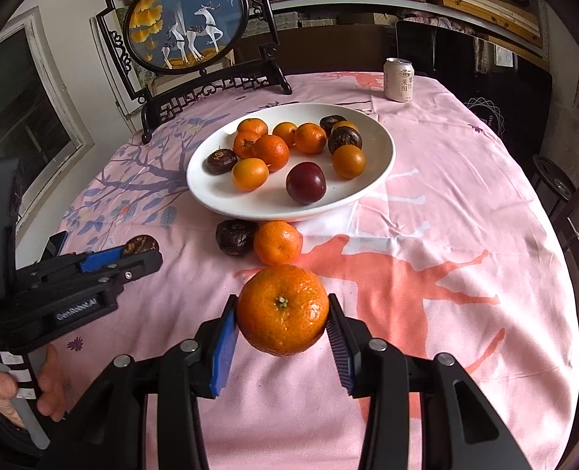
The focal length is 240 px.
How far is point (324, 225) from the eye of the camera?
22.3 centimetres

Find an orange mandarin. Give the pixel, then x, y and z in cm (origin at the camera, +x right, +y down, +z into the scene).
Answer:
(282,308), at (-0.3, 3.1, 9.7)

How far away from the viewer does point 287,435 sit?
0.117 meters

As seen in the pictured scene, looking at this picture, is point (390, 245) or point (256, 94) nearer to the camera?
point (390, 245)

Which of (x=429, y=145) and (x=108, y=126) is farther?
(x=108, y=126)

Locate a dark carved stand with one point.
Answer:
(187,31)

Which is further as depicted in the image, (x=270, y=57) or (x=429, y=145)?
(x=270, y=57)

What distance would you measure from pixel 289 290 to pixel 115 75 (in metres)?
1.658

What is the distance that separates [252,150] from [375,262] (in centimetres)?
18.6

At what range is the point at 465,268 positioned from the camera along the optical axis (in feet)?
0.534

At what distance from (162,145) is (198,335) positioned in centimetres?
49.8

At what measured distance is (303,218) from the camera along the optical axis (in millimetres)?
205

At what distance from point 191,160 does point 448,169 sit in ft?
1.092

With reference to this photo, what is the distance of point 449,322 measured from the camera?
144 mm

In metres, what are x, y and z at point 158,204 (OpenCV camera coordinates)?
(-0.186, -0.045, 0.299)

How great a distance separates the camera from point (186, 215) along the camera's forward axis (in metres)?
0.272

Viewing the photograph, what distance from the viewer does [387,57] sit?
0.826 metres

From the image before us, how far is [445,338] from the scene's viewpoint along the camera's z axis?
13.8 centimetres

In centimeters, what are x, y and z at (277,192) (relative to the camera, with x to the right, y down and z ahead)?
(-1.3, -4.6, 25.7)
